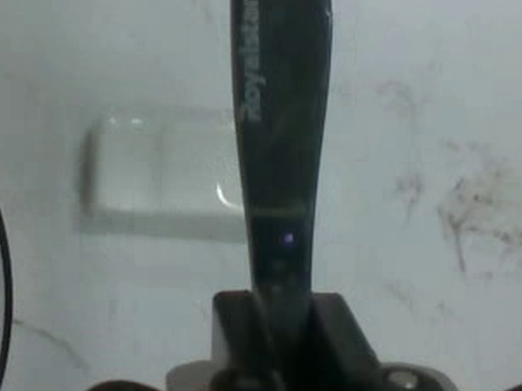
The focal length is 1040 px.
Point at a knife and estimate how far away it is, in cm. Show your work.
Location: (281, 16)
Endpoints: (233, 33), (329, 32)
Size in the image = sqrt((329 - 233)**2 + (33 - 32)**2) = 96 px
True size ~ 1.5 cm
Distance from the camera = focal length * true size / size in the image = 1040 * 1.5 / 96 = 16.2 cm
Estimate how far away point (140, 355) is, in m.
0.321
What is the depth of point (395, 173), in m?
0.331
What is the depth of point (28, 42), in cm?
33.3
